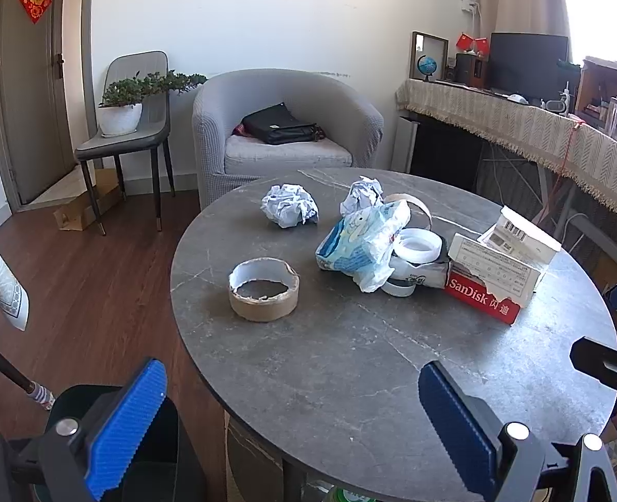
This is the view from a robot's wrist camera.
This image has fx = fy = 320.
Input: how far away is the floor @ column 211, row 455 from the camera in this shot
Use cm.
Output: Depth: 55 cm.
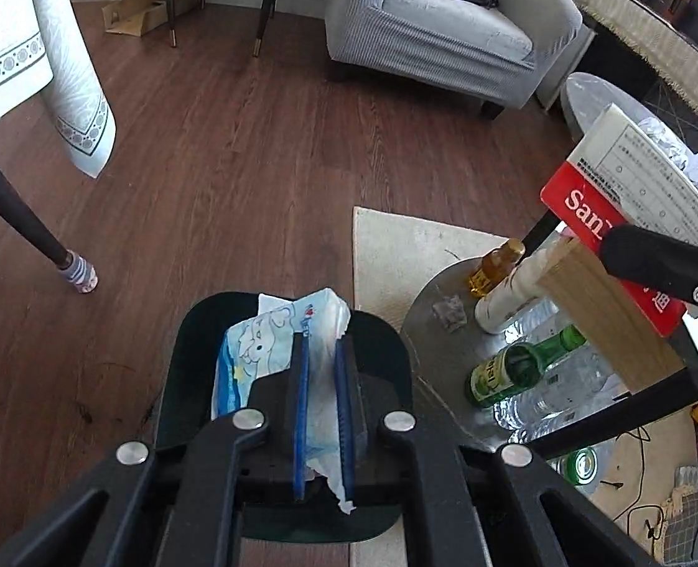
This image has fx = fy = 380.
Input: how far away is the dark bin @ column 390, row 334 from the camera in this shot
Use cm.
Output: Depth: 37 cm.
